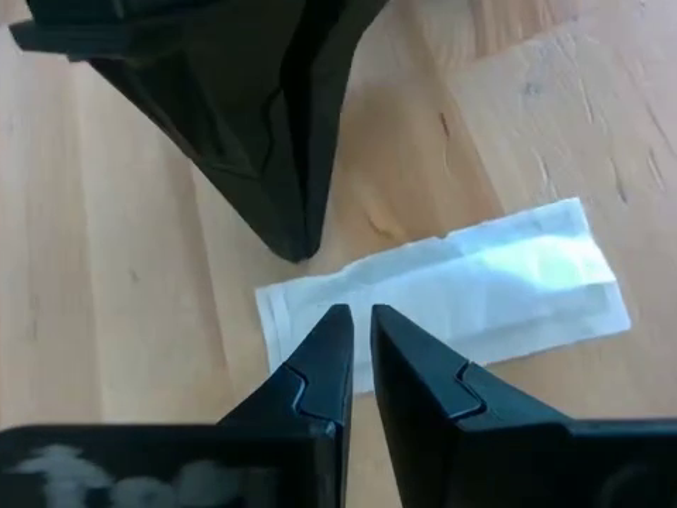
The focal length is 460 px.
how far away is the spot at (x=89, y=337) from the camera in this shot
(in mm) 151
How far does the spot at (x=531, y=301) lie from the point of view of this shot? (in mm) 113
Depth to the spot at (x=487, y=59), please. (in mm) 133
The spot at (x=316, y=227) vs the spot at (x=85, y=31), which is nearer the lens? spot at (x=85, y=31)
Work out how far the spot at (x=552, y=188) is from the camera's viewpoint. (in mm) 119
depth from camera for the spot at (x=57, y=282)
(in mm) 162
